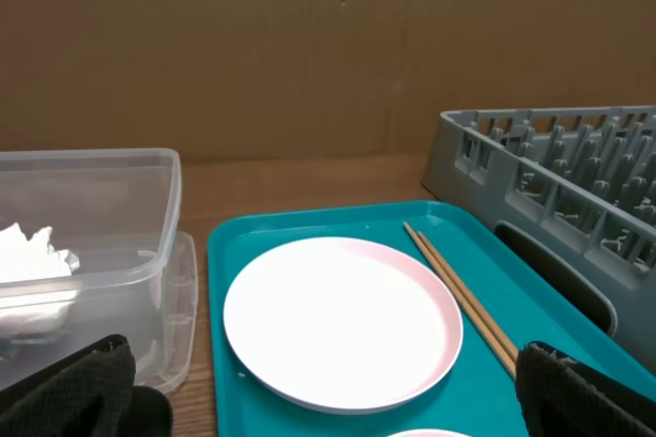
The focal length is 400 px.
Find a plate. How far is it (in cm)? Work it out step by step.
Position in the image: (339, 316)
Edge pixels: (224, 325), (462, 325)
Apparent size = 462 - 224 = 238 px
Physical size ≈ 18.2 cm
Depth = focal length * physical size / apparent size = 400 * 18.2 / 238 = 30.6 cm
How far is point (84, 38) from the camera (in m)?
0.481
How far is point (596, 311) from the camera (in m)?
0.340
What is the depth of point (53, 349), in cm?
22.6
